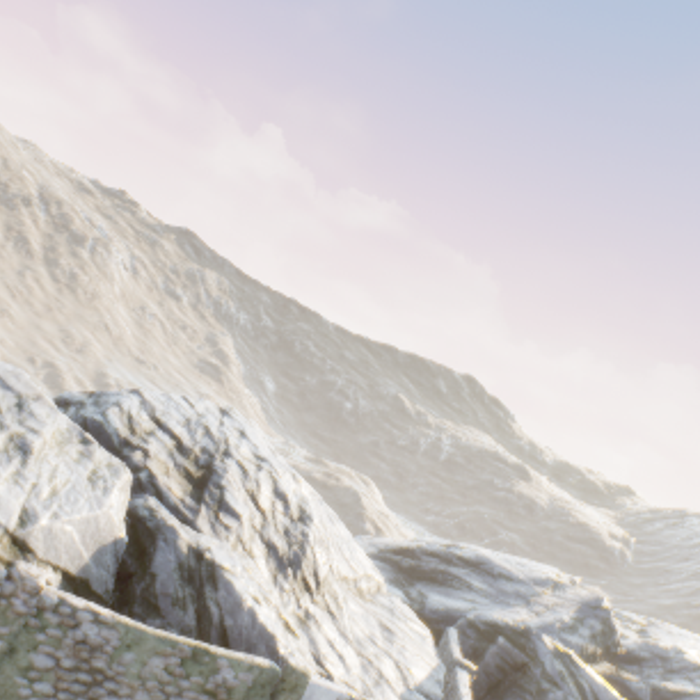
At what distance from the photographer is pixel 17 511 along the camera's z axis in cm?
1595

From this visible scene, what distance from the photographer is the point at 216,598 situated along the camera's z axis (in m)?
19.2

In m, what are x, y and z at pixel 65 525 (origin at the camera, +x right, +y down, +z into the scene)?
(-6.43, 3.83, 17.04)

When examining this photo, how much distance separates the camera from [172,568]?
19087 mm

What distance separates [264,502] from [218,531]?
376 centimetres

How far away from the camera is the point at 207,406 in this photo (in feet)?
102

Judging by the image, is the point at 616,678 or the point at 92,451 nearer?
the point at 92,451

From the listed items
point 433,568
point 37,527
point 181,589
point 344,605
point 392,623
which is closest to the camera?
point 37,527

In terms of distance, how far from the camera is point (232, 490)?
25374 mm

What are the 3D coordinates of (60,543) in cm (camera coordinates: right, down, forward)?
(-647, 420, 1691)

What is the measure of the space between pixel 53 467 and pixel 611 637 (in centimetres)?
2974

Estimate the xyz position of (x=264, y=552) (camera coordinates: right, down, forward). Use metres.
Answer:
(-2.82, 6.43, 24.83)

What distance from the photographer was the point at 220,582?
63.8ft

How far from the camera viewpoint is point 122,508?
19873 mm

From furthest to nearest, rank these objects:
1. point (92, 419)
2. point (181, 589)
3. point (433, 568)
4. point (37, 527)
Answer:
point (433, 568) > point (92, 419) > point (181, 589) > point (37, 527)

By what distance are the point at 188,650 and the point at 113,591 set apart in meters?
3.77

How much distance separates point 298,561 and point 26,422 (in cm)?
1068

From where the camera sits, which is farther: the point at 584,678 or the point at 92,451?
the point at 584,678

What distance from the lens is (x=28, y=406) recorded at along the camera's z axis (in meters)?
19.4

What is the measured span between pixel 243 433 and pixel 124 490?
10961mm

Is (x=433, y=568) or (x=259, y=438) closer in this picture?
(x=259, y=438)

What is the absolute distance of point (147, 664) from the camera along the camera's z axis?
15.7 metres

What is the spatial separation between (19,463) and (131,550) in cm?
400
